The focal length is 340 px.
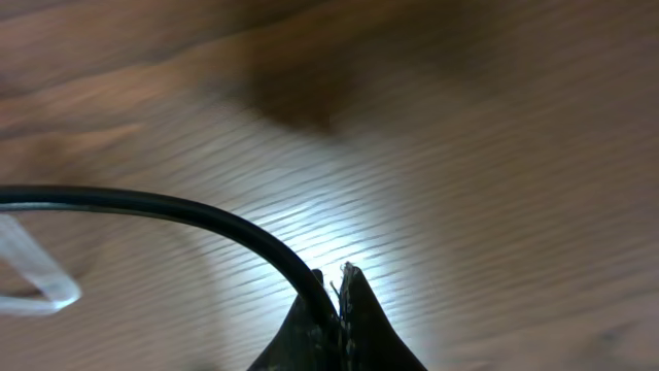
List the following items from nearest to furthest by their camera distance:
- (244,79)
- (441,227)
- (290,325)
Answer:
1. (290,325)
2. (244,79)
3. (441,227)

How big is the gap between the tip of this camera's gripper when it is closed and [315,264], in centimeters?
6.5

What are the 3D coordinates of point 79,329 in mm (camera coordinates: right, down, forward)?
(-123, 72, 165)

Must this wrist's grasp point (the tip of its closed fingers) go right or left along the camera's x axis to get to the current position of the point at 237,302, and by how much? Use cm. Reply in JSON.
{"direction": "left", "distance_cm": 4.4}

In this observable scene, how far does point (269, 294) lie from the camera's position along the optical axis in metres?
0.164

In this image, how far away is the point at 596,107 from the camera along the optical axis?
14.3 centimetres

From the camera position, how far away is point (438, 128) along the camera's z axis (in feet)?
0.466

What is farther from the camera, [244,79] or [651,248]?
[651,248]

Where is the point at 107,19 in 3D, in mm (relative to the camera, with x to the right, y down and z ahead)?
(-81, -61, 123)

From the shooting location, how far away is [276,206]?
0.150 m

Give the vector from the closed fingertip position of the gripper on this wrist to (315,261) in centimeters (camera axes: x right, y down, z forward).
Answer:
(-0.5, 0.2, 6.4)

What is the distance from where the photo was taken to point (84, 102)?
5.19 inches

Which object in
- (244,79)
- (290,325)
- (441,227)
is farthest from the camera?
(441,227)

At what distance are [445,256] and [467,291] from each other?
2.5cm

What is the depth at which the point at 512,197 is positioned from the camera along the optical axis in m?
0.154

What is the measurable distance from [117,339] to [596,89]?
25.2cm

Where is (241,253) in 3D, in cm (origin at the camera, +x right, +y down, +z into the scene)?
(-4.0, 3.2, 15.6)

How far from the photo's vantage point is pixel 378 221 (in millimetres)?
154

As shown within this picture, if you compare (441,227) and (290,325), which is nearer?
(290,325)

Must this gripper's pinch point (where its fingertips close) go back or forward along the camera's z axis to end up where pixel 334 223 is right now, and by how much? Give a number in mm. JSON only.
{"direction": "forward", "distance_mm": 59}

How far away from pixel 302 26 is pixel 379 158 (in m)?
0.061

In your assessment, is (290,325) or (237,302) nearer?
(290,325)

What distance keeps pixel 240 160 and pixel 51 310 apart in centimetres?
12.2

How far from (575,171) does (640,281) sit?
78mm

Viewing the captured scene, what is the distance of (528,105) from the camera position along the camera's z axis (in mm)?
141

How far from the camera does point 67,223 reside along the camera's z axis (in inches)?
5.79
